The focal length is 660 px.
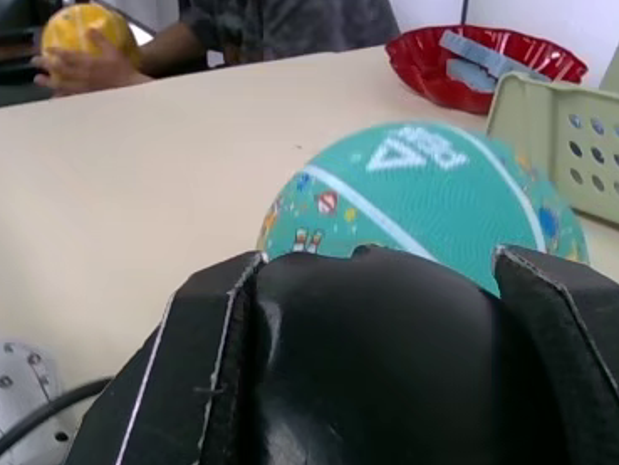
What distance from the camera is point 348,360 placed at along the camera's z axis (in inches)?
2.80

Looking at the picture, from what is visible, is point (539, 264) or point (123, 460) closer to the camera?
point (123, 460)

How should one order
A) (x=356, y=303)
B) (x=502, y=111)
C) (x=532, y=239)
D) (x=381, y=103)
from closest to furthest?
(x=356, y=303) → (x=532, y=239) → (x=502, y=111) → (x=381, y=103)

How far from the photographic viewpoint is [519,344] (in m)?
0.078

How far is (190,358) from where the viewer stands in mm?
66

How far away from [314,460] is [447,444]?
0.014 m

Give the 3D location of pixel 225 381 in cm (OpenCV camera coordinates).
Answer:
(-0.8, 1.5, 6.5)

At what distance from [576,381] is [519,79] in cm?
51.9

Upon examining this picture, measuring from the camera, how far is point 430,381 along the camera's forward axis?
0.070 m

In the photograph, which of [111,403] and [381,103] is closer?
[111,403]

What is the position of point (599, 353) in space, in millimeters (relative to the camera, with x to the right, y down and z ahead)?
(29, 12, 63)

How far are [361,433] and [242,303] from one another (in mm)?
21

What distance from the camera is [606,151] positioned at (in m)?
0.515

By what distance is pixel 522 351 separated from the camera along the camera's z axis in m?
0.077

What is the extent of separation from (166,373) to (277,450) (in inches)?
0.55

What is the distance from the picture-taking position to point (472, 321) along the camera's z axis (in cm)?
7.8

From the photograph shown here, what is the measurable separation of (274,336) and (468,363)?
2.2 centimetres

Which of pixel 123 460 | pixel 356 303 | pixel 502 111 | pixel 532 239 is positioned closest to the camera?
pixel 123 460

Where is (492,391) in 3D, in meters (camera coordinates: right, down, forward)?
(0.020, 0.017, 0.070)

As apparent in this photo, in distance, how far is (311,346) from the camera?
7.3 centimetres

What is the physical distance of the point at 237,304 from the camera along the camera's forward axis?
0.075 meters

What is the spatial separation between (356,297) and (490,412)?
20 mm

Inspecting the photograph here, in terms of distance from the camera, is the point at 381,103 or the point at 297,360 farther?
the point at 381,103
